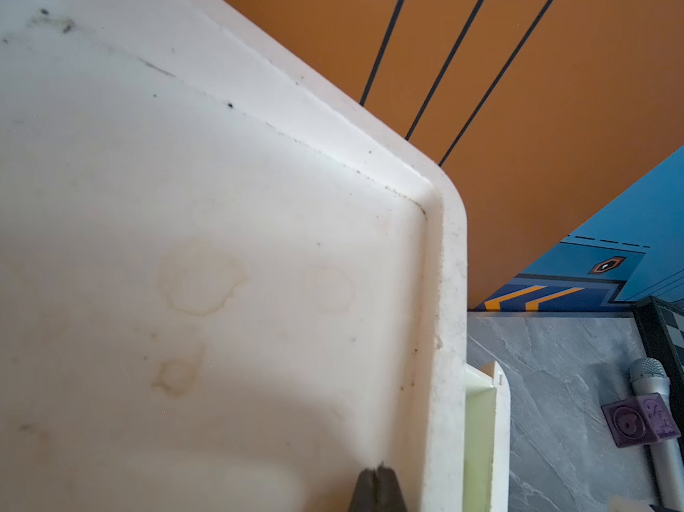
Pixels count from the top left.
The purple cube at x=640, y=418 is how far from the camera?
The purple cube at x=640, y=418 sits about 46.6 centimetres away.

